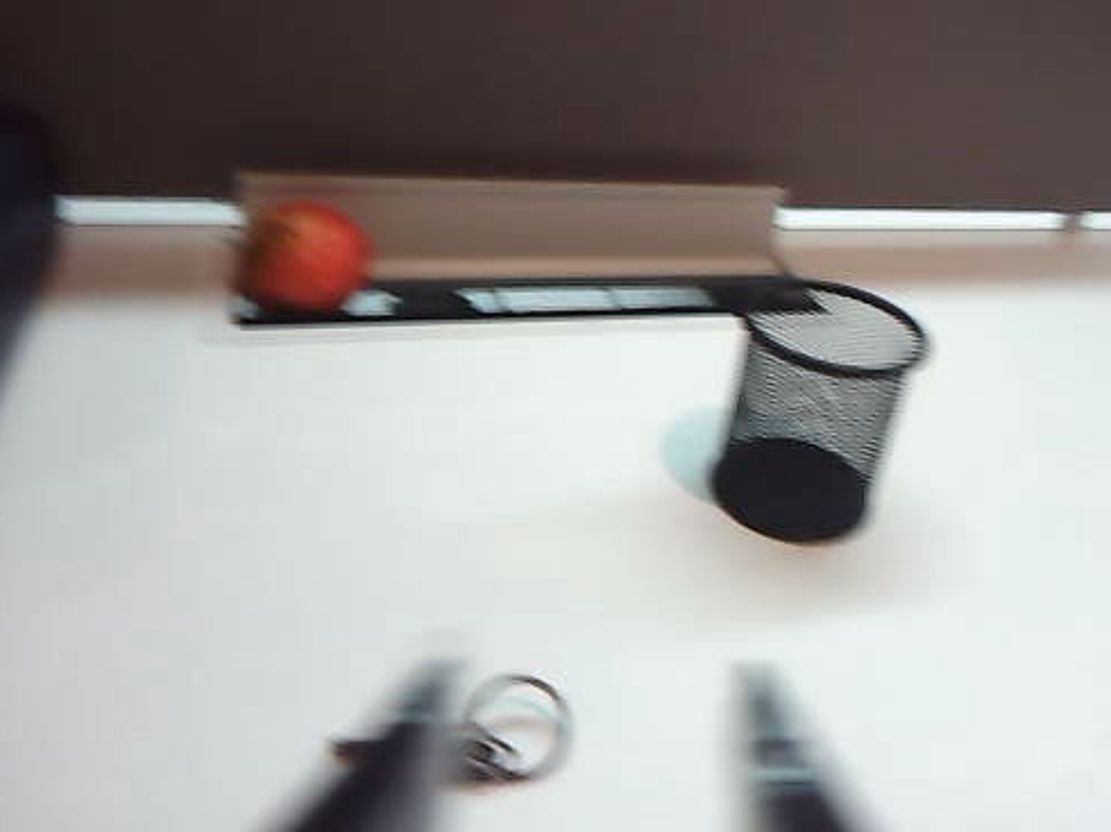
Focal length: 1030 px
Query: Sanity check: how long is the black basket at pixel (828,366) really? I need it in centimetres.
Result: 12.8 cm
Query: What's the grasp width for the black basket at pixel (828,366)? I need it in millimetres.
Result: 70 mm
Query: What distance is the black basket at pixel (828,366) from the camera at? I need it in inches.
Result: 17.3 in
